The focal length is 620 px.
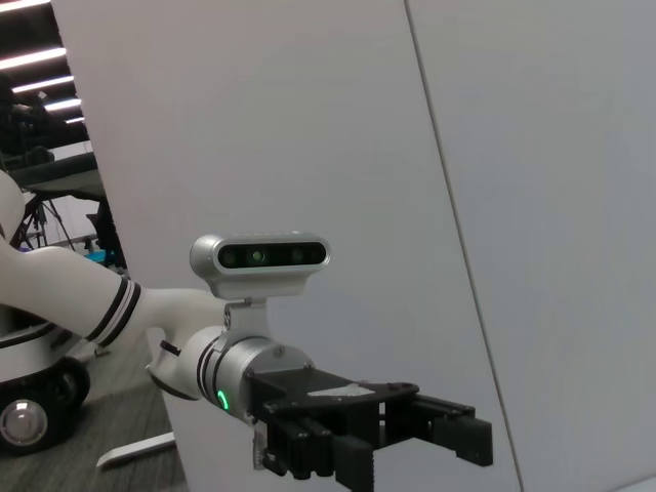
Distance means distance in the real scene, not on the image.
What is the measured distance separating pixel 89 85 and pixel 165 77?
0.08m

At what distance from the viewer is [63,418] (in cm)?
245.6

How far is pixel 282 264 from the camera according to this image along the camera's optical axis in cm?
49.0

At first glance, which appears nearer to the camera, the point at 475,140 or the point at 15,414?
the point at 475,140

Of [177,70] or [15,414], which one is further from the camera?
[15,414]

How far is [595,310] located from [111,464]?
1769 millimetres

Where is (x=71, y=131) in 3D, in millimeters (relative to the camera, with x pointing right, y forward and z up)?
(-1463, 3474, 643)

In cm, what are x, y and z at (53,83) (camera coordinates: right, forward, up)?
(-161.2, 359.4, 94.1)

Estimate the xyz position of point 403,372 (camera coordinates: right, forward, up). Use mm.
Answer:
(85, 773, -156)

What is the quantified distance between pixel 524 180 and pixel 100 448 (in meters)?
1.98

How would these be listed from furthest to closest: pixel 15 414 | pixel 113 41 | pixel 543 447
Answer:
pixel 15 414 → pixel 543 447 → pixel 113 41

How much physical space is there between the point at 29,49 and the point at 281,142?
11.293 ft

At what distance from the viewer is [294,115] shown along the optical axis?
2.397ft

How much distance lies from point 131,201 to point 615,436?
2.255 feet

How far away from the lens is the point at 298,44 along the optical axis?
727mm

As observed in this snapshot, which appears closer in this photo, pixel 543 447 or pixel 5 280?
pixel 5 280

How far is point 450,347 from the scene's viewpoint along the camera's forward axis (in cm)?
78.3

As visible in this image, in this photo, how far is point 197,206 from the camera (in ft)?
2.35

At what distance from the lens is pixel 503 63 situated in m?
0.77

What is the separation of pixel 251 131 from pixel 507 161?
0.32 metres

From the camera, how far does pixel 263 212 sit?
0.73 m

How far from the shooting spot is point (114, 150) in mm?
699

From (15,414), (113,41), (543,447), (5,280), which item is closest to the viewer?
(5,280)
